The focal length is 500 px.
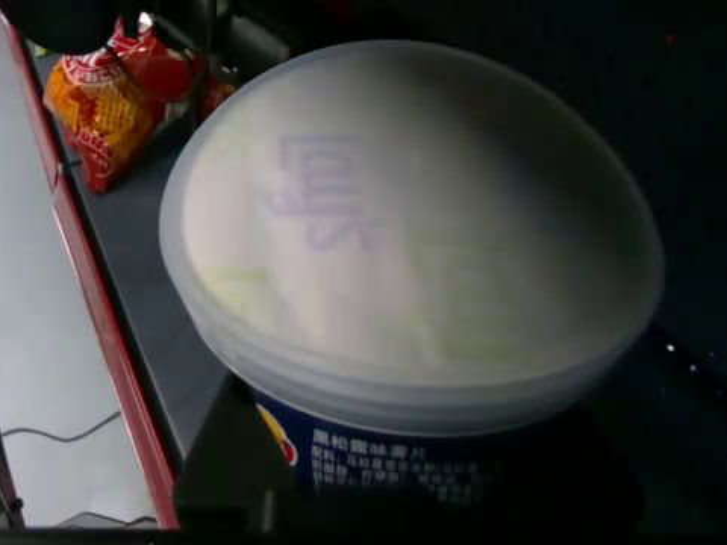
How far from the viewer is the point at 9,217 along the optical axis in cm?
145.7

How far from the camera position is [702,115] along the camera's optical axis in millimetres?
266

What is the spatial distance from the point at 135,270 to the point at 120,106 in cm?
15.9

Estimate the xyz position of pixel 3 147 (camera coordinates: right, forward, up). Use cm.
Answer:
(-122.7, 161.5, 42.7)

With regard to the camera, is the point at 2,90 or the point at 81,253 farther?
the point at 2,90

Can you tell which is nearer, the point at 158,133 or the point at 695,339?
the point at 695,339

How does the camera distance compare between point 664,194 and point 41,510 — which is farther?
point 41,510

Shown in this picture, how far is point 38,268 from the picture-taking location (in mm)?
1361

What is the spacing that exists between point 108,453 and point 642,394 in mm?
1146

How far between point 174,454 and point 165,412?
29mm

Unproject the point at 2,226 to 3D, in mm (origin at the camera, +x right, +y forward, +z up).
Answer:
(-1094, 1436, 140)

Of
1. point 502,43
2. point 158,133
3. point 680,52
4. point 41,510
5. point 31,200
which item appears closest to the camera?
point 680,52

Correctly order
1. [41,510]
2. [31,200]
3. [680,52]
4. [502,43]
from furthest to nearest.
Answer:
[31,200]
[41,510]
[502,43]
[680,52]

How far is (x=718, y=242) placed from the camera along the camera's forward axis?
0.928 feet

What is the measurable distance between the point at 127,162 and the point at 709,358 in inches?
19.27

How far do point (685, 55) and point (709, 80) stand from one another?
0.02 m

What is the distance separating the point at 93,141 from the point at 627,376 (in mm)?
481

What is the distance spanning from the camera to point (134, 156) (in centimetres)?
46.8

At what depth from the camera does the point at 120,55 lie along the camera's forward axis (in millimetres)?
425

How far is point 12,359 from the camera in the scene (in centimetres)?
122.1

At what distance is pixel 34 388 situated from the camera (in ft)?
3.88

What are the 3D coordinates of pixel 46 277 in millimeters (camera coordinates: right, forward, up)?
(-895, 1346, -15)

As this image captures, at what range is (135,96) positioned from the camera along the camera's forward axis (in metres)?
0.44
